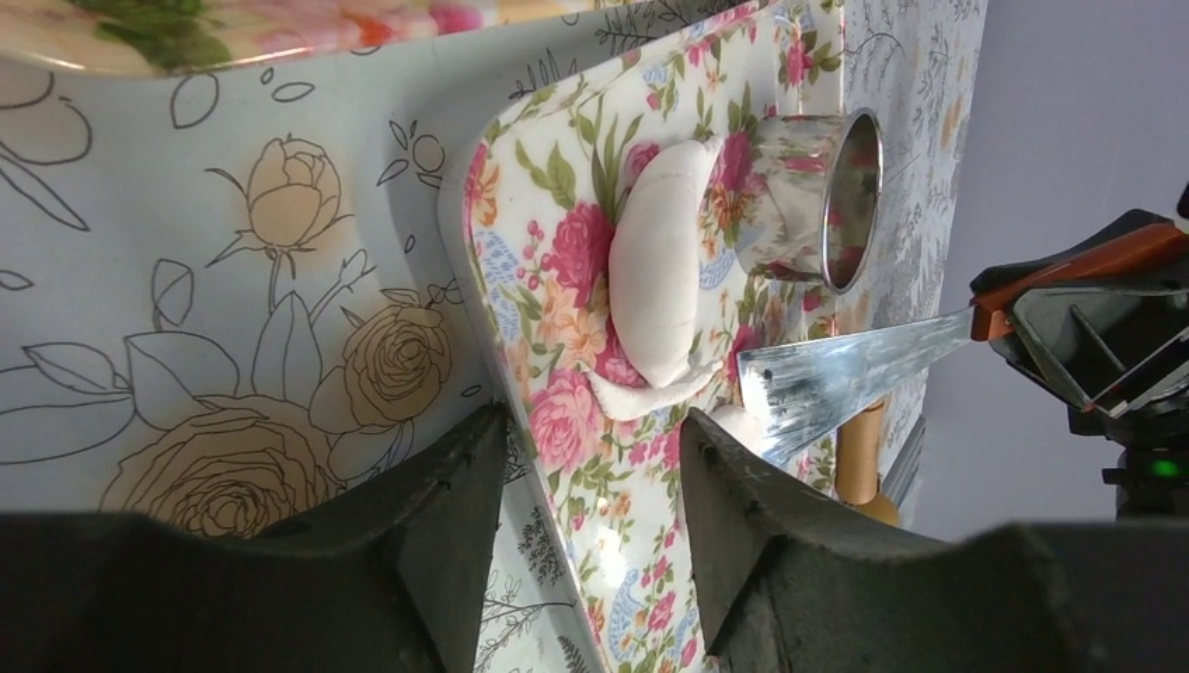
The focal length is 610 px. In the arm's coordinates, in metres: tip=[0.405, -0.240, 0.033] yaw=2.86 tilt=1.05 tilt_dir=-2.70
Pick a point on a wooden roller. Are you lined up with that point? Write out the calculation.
Wooden roller: at (860, 433)
Going straight down, the gripper lands at: (535, 403)
Offset right in the picture ≈ 0.301 m
Offset up in the picture ≈ -0.108 m
Picture right, in the arm's axes = (cos(yaw), sin(yaw)) = (cos(2.86), sin(2.86)) = (-0.961, 0.278)
Picture up, in the arm's axes = (-sin(yaw), cos(yaw)) = (-0.278, -0.961)
Move = offset right × picture right + offset up × picture up = 0.301 × (-0.961, 0.278) + (-0.108) × (-0.278, -0.961) = (-0.259, 0.187) m
New position = tip + move = (0.405, -0.240) + (-0.259, 0.187) = (0.146, -0.053) m
Distance to move = √((-0.259)² + 0.187²) = 0.319 m
Lined up (within 0.02 m)? 0.319 ≥ 0.02, so no
